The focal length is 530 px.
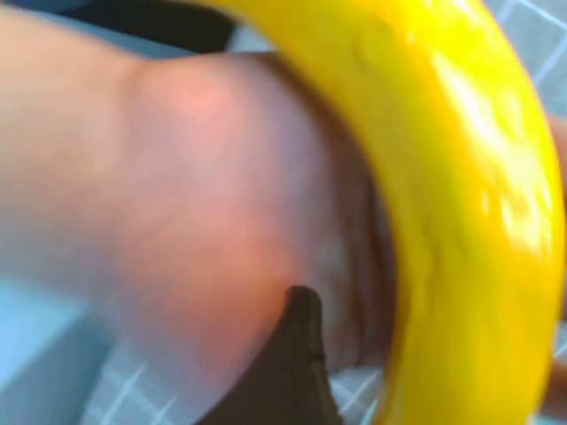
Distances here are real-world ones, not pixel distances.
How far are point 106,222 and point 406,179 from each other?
0.061m

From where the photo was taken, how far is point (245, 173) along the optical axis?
0.111 metres

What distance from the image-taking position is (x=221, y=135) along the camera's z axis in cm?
11.0

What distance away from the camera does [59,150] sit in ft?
0.358

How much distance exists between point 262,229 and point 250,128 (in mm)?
21

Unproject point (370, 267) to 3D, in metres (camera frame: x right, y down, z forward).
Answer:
(0.020, 0.011, 0.119)

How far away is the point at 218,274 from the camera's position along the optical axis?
0.111 meters

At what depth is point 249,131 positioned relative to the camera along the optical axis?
111 mm

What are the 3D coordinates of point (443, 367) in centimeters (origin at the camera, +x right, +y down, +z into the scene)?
(3.0, 2.7, 9.9)

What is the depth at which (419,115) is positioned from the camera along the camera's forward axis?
92 mm

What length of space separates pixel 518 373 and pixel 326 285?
0.132 ft

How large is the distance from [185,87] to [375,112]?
0.040 m

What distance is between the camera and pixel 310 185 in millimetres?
113

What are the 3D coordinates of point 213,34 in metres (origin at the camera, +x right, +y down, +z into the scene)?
(-0.056, -0.155, 0.450)

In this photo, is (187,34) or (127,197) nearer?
(127,197)

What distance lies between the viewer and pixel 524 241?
0.091 metres

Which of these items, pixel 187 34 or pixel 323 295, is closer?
pixel 323 295

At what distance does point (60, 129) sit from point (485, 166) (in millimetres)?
82

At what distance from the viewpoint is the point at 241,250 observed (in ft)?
0.366

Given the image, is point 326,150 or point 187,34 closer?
point 326,150
